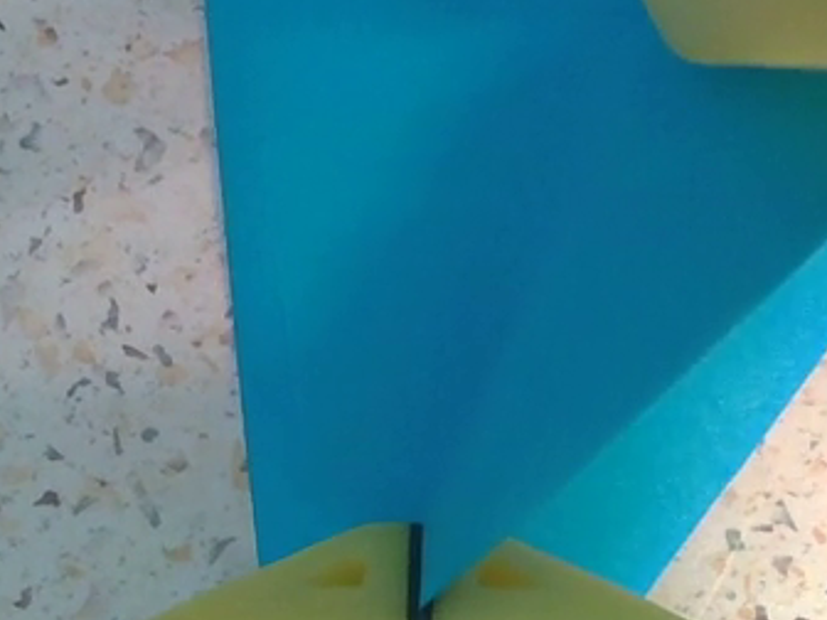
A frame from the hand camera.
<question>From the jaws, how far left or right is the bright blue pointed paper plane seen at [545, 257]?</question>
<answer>Something like 0.013m right.</answer>
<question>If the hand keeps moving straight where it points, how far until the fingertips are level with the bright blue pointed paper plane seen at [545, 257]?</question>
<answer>0.027m forward.</answer>
